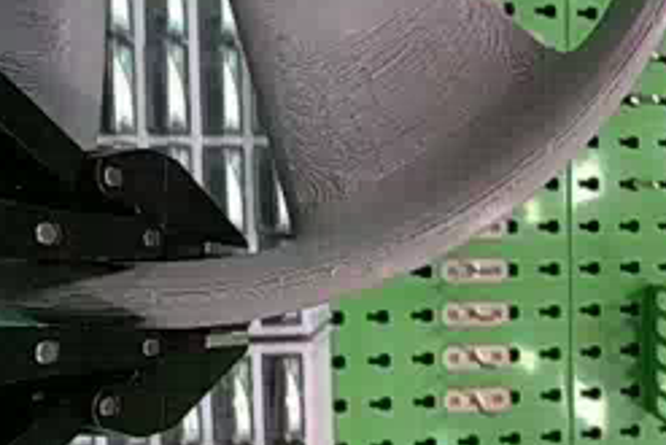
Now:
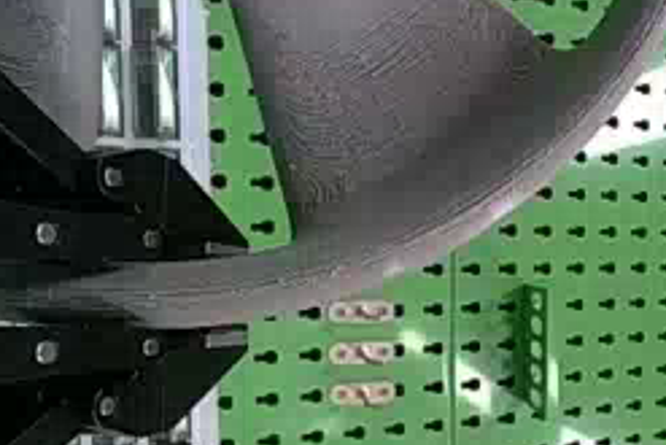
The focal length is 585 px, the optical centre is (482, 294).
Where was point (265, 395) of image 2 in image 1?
[378, 399]
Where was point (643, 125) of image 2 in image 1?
out of view
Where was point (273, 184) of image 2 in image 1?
hidden
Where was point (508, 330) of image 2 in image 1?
[631, 334]
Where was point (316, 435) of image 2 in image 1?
[429, 443]
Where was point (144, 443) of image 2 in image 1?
[260, 441]
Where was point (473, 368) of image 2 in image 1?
[593, 375]
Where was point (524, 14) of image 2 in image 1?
out of view
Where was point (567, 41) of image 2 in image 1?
out of view
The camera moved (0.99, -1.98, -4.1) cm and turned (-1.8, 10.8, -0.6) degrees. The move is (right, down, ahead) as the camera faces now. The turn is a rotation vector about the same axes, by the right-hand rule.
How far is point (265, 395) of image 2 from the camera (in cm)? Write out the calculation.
In image 1: (378, 399)
Lens distortion: small
Without the rotation = (378, 399) rotated by (1.8, -10.8, 0.6) degrees = (259, 383)
Parallax in y = 383 - 395 = -12 px
Pixels from centre = 383 - 294 = 89 px
Depth = (focal length * move down - pixels from centre * move ahead) / parallax = (585 * (-1.98) - 89 * (-4.1)) / (-12) = (-1158.3 - (-364.9)) / (-12) = -793.4 / (-12) = 66.1 cm
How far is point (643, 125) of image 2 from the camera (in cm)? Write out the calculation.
In image 1: out of view, so can't triangulate
Depth ~ 80.7 cm
